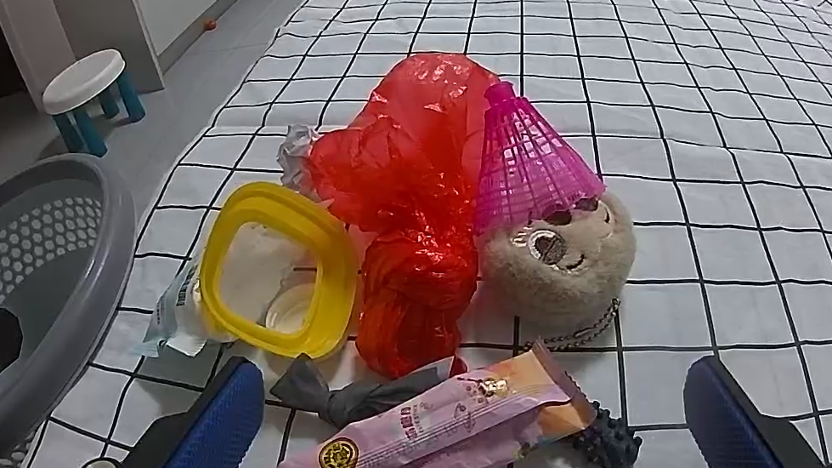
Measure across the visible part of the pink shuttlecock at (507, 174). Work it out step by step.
Physical size: about 5.4 cm
Edge pixels: (475, 205), (555, 130)
Apparent size = sqrt((555 - 475)^2 + (205 - 130)^2) = 110 px
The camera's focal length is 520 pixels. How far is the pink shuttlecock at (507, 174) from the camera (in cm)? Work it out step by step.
Depth = focal length * physical size / apparent size = 520 * 5.4 / 110 = 25.5 cm
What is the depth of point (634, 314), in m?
0.24
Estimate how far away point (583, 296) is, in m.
0.21
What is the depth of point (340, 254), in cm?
24.4
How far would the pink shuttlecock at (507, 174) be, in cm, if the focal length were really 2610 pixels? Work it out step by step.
Depth = focal length * physical size / apparent size = 2610 * 5.4 / 110 = 128.1 cm
